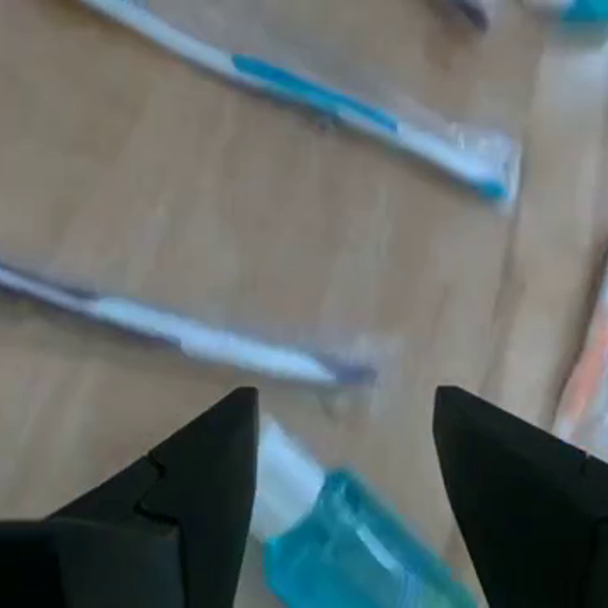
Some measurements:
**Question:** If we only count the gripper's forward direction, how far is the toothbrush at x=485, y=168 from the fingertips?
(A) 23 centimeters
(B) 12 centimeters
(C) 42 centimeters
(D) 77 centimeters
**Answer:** B

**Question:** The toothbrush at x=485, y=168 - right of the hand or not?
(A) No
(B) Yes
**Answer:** B

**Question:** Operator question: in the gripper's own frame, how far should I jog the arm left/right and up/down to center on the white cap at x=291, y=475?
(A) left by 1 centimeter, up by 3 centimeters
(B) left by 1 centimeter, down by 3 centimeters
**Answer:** B

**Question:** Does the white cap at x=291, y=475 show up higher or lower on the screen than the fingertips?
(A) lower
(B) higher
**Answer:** A

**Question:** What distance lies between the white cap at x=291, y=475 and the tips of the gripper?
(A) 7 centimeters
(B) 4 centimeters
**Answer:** B

